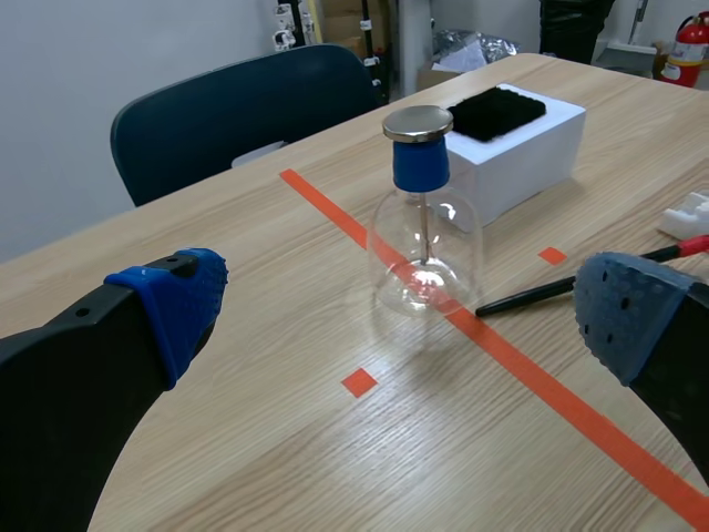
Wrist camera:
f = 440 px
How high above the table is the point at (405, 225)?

83 millimetres

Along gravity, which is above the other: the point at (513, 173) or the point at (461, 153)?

the point at (461, 153)

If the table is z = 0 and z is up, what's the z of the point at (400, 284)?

39 millimetres

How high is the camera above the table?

279 millimetres

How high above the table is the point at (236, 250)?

0 millimetres

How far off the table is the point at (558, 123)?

77 millimetres

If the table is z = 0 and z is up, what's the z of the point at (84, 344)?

228 millimetres

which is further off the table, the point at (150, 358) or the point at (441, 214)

the point at (150, 358)

